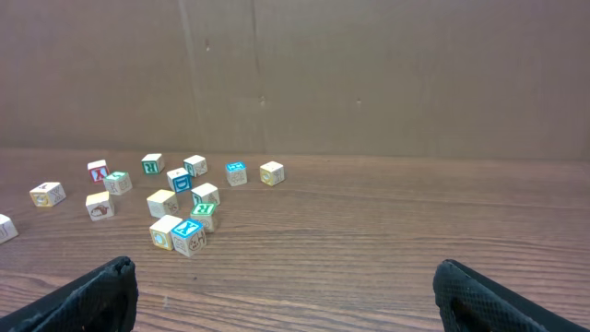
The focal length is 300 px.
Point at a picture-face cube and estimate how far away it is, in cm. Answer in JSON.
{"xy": [189, 239], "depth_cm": 36.1}
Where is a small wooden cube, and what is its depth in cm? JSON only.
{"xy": [48, 194], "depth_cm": 48.1}
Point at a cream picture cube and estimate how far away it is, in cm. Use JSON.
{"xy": [160, 230], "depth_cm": 37.5}
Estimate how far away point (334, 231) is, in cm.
40.4
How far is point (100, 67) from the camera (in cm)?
64.3
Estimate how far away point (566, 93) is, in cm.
51.6
